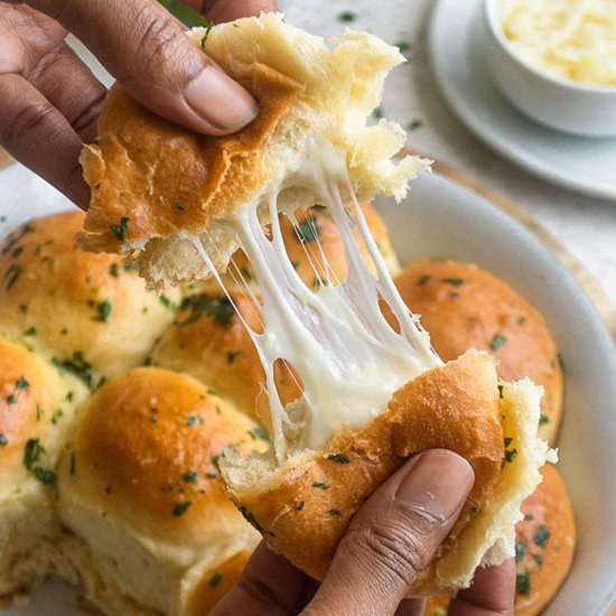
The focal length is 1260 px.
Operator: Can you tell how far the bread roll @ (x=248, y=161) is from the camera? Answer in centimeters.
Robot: 30.9
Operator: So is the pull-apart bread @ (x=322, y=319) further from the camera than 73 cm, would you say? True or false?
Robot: False
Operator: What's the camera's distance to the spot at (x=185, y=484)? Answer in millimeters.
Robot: 405
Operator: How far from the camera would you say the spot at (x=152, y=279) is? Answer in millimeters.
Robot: 323
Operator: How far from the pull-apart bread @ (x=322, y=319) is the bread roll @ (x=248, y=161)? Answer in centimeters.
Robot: 4.6
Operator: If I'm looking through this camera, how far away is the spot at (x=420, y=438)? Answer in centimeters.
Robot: 30.5
